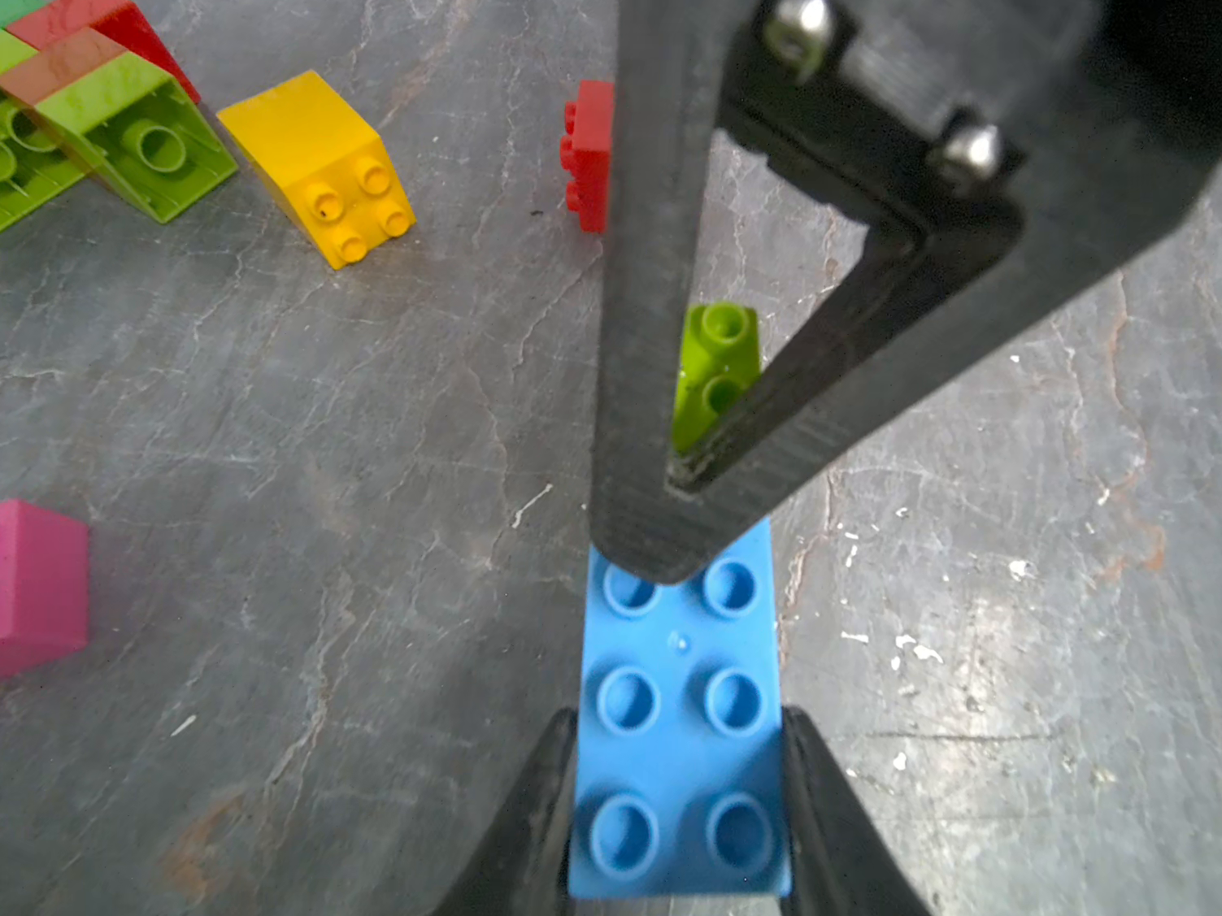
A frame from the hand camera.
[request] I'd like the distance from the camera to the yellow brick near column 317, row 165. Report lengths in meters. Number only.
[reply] 0.159
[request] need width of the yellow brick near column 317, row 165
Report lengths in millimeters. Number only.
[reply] 34
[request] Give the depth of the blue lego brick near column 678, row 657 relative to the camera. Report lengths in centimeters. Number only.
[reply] 8.7
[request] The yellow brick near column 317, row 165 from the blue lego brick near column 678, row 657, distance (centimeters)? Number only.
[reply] 16.7
